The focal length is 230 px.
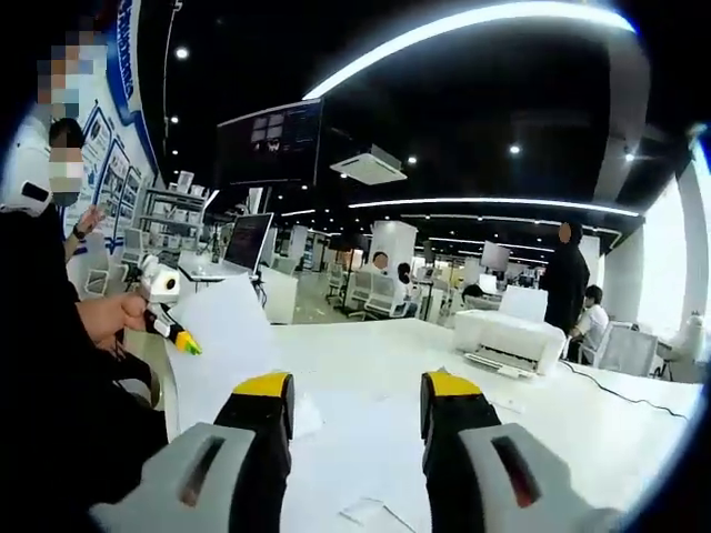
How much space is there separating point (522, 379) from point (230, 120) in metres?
1.511

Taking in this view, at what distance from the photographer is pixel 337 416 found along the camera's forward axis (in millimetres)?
330

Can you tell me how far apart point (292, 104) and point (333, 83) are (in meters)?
1.295

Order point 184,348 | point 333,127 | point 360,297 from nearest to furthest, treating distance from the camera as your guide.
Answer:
point 184,348, point 333,127, point 360,297

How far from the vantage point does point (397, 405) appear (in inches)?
15.21

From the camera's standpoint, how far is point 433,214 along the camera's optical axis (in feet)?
16.081

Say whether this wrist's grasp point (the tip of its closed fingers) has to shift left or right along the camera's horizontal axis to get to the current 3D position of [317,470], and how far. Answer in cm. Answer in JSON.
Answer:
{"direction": "left", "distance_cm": 5.7}

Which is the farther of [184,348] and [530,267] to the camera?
[530,267]

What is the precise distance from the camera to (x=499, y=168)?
2.724 metres

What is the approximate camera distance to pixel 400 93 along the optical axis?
190.6 centimetres

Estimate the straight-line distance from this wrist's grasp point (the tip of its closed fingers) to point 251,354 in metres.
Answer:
0.266

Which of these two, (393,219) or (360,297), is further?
(393,219)

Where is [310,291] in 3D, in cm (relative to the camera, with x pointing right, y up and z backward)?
(-94.8, -41.9, -493.5)

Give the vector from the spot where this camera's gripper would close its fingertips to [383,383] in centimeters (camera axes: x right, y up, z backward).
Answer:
(5.2, -19.3, -35.0)

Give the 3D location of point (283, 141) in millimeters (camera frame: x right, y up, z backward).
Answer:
(-269, 492, -762)

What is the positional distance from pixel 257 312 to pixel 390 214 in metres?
5.228

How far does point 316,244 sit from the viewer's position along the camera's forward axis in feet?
17.341

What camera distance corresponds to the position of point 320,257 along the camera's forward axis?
5222 millimetres

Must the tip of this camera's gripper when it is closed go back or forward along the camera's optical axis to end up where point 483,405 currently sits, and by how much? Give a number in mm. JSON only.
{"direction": "back", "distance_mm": 61}

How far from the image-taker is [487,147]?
237.8 cm

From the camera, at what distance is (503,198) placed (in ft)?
10.742

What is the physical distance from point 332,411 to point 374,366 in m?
0.234

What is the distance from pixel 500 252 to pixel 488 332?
8.653 feet

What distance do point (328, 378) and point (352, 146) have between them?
3.299 meters

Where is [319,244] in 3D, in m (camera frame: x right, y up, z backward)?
(-0.811, 0.613, -5.285)

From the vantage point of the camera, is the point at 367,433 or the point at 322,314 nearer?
the point at 367,433

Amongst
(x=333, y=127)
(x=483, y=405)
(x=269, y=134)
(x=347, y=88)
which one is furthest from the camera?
(x=333, y=127)
